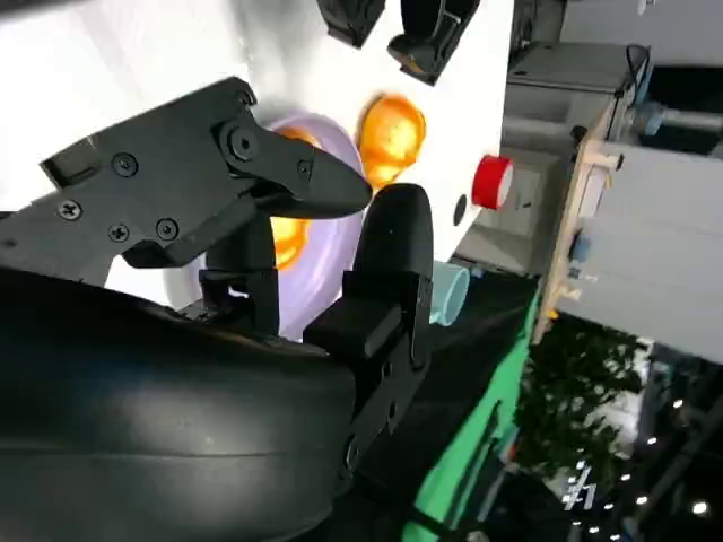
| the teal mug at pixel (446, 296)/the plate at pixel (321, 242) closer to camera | The plate. |
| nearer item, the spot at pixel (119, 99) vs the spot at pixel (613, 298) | The spot at pixel (119, 99). |
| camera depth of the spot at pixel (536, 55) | 2.44 metres. |
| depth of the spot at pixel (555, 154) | 1.98 metres. |
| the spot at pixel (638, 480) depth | 4.51 metres. |
